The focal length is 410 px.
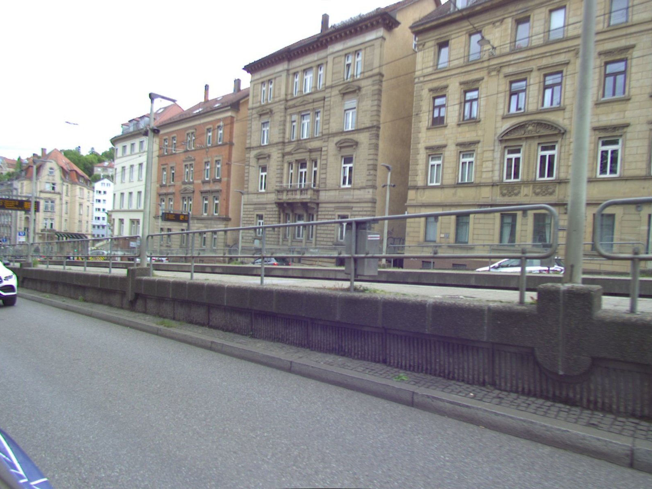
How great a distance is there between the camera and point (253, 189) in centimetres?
3626

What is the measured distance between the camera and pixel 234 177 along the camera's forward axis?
39733mm

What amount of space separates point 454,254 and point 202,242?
4032cm

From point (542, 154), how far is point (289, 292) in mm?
19832

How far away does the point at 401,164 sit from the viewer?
30222mm

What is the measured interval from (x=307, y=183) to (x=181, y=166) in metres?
19.8

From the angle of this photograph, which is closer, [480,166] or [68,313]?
[68,313]

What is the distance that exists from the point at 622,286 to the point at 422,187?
16105 millimetres

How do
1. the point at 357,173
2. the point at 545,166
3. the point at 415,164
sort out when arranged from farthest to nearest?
1. the point at 357,173
2. the point at 415,164
3. the point at 545,166

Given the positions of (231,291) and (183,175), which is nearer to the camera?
(231,291)

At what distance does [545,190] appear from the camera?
2040cm

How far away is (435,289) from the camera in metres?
5.68

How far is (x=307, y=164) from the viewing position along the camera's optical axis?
31.8 m

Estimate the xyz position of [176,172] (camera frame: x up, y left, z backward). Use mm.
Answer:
(7793, 16763, -45563)

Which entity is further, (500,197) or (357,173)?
(357,173)

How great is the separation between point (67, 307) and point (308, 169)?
76.5ft

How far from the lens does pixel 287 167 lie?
3362 cm

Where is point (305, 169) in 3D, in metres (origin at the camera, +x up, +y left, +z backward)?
(6.53, 1.84, -36.57)

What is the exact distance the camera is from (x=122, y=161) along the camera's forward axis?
5528 centimetres

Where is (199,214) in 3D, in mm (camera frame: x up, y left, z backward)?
(3059, 13058, -42042)

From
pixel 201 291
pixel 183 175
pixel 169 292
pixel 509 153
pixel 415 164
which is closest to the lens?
pixel 201 291

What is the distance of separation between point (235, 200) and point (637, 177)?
104 ft

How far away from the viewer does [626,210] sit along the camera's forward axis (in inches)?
718
